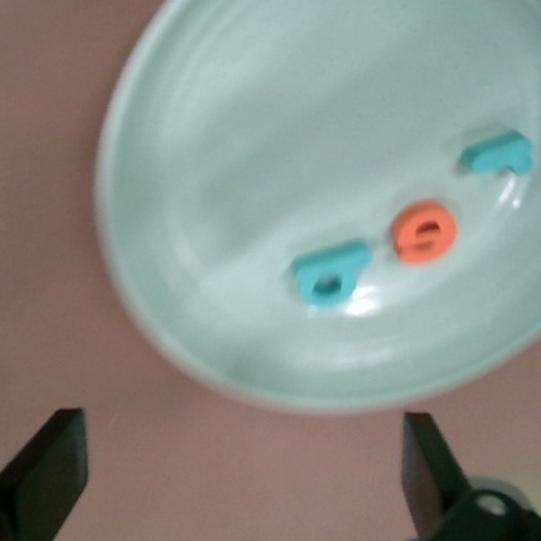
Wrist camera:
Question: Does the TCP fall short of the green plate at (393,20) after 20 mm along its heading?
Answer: Yes.

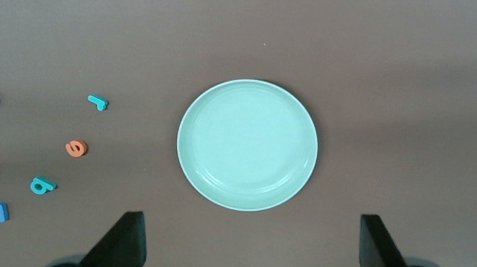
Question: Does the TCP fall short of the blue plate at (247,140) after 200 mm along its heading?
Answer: Yes.

